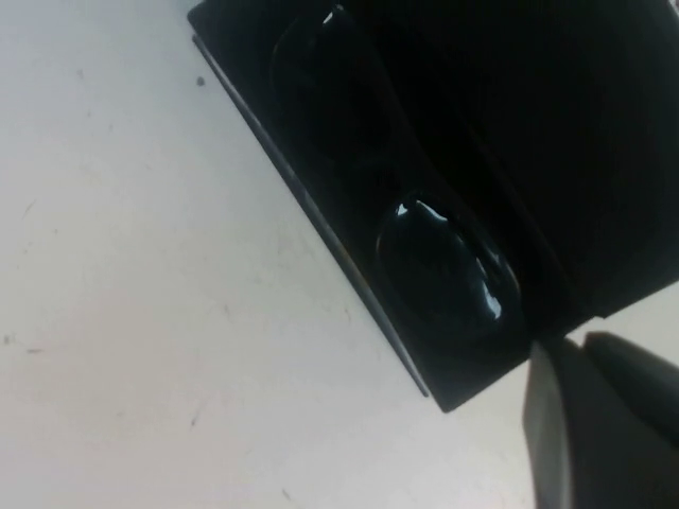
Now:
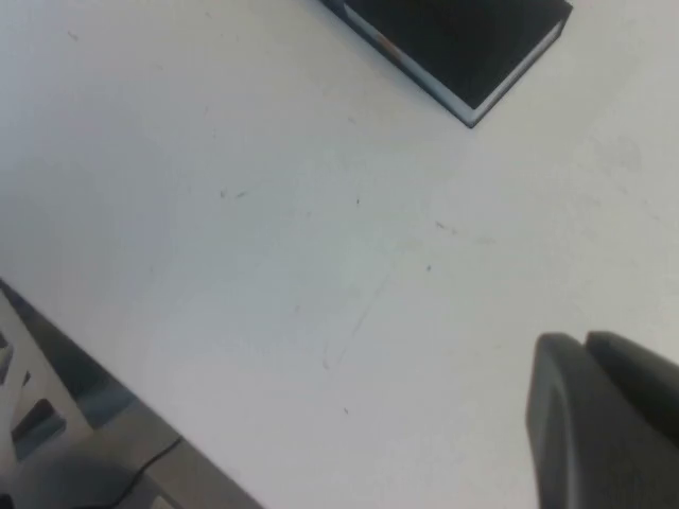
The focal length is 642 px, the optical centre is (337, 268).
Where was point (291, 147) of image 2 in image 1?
[131, 307]
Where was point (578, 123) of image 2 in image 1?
[498, 421]
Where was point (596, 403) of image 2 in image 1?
on the gripper
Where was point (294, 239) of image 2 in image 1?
[89, 434]
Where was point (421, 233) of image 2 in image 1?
[262, 487]
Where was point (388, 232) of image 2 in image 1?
[220, 470]
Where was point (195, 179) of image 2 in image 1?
out of view
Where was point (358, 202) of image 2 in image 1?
[195, 415]
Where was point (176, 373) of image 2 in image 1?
out of view
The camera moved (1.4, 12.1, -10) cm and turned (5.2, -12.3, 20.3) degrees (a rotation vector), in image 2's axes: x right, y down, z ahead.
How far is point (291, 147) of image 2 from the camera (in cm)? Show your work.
Same point in image 1: (131, 307)
Lens distortion: small
Corrected for the turn = (131, 307) rotated by (-5.2, 12.3, -20.3) degrees = (306, 406)
Disparity in y = 406 - 147 = 259 px
Pixels from centre = 406 - 268 = 138 px
Depth = (focal length * move down - pixels from centre * move ahead) / disparity = (642 * 12.1 - 138 * (-10)) / 259 = (7768.2 - (-1380)) / 259 = 9148.2 / 259 = 35.3 cm
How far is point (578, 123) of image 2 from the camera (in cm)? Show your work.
Same point in image 1: (498, 421)
Lens distortion: small
Corrected for the turn = (498, 421) rotated by (-5.2, 12.3, -20.3) degrees = (720, 400)
Disparity in y = 400 - 123 = 277 px
Pixels from centre = 400 - 268 = 132 px
Depth = (focal length * move down - pixels from centre * move ahead) / disparity = (642 * 12.1 - 132 * (-10)) / 277 = (7768.2 - (-1320)) / 277 = 9088.2 / 277 = 32.8 cm
